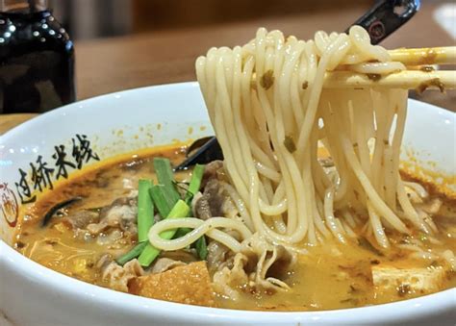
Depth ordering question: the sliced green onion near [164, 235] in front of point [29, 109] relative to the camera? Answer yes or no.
Yes.

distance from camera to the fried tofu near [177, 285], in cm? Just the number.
42.9

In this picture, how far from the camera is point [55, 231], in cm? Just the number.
50.6

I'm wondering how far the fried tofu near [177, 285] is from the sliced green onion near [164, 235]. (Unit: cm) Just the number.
4.9

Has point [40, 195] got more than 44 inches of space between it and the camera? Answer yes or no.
No.

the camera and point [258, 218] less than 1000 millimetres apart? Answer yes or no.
Yes.

